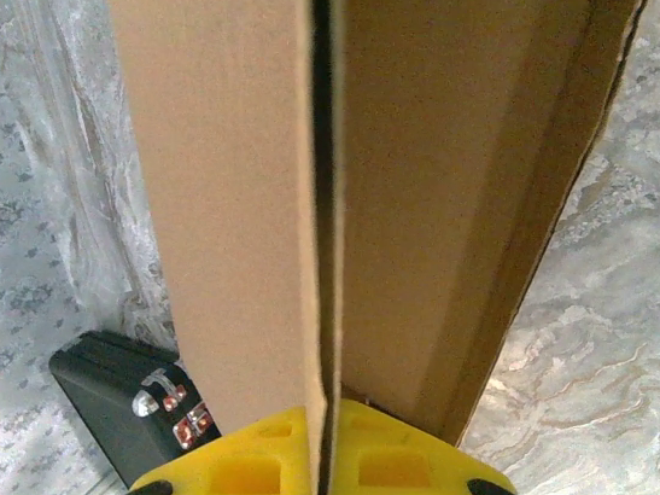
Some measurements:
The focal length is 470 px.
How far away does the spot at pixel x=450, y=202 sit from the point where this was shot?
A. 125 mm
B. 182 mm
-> B
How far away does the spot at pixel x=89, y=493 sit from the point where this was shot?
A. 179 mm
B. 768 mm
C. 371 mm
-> B
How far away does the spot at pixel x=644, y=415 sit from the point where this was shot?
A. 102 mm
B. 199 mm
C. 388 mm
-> B
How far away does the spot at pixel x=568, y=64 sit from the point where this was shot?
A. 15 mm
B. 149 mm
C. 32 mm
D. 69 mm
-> B
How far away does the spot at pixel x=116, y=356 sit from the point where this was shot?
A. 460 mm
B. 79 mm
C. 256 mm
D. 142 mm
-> A
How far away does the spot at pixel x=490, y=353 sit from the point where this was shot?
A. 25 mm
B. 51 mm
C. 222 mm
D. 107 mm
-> C
